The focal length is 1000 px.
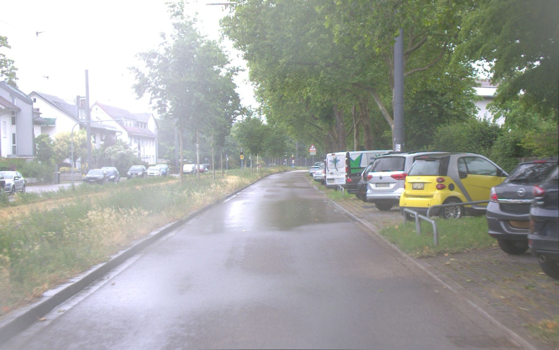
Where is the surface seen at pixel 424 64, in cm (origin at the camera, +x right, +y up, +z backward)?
(826, 597, -5622)

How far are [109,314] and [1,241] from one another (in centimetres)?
347

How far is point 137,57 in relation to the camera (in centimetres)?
3404

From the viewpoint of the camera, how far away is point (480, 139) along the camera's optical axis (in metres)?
44.2

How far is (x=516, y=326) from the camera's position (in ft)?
29.2

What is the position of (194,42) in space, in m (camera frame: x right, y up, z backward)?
(-2.77, 4.23, -33.10)

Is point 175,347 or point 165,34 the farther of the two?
point 165,34

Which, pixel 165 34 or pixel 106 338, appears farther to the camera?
pixel 165 34

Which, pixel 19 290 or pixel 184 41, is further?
pixel 184 41

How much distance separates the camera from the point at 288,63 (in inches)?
1897

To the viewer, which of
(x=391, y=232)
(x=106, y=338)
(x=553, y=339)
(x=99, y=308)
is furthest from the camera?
(x=391, y=232)

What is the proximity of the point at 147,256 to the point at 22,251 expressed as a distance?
4185 mm

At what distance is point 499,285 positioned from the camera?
1137cm

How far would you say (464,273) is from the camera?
42.2 ft

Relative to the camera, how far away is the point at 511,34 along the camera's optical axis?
28.5 meters

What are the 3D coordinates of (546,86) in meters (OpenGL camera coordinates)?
(7.14, 2.24, -26.47)

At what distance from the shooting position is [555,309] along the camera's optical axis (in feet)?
31.9

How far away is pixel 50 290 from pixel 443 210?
12.5 metres

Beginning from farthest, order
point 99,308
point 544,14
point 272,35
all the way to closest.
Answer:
point 272,35 → point 544,14 → point 99,308

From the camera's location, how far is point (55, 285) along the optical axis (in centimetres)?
1093

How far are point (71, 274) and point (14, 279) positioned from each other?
1.73m

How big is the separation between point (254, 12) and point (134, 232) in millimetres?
29384

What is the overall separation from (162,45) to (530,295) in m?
25.2
